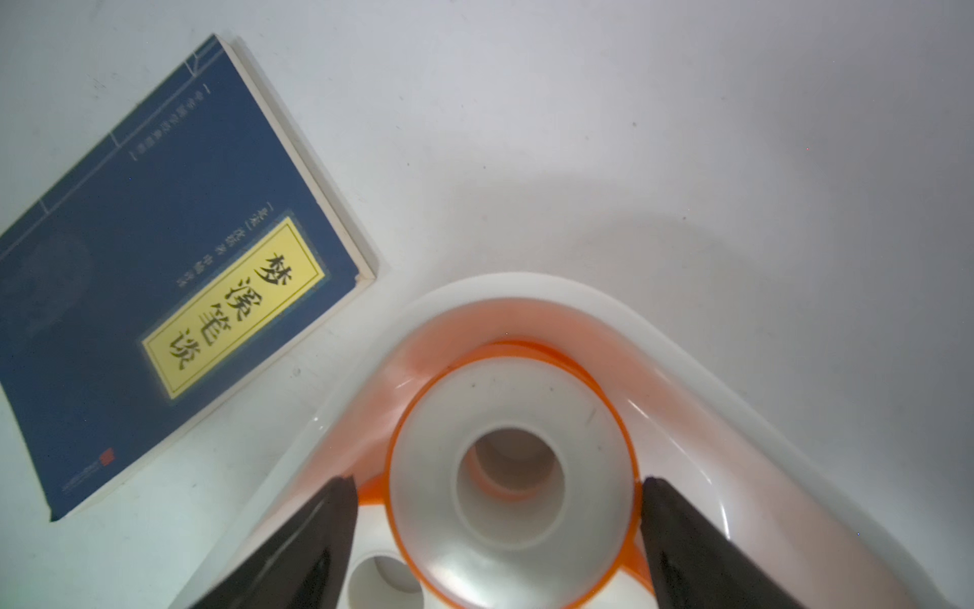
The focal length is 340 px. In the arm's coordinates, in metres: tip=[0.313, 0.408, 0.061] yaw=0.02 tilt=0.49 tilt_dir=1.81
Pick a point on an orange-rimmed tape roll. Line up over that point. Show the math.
Orange-rimmed tape roll: at (506, 390)
Spot straight below the gripper: (495, 482)
Gap right in the image ≈ 0.004 m
Gap up in the image ≈ 0.028 m
Image right, in the arm's axes = (cos(yaw), sin(yaw)) = (cos(0.02), sin(0.02)) = (1.000, 0.020)
Image up, in the arm's axes = (-sin(yaw), cos(yaw)) = (-0.020, 1.000)
Move = gap right * image right + gap up * image up = 0.004 * (1.000, 0.020) + 0.028 * (-0.020, 1.000) = (0.003, 0.028) m
New position = tip + move = (0.313, 0.408) + (0.003, 0.028) = (0.316, 0.436) m
Length of the move = sqrt(0.003^2 + 0.028^2) = 0.028 m
Lined up before the move (within 0.02 m)? 0.028 >= 0.02, so no
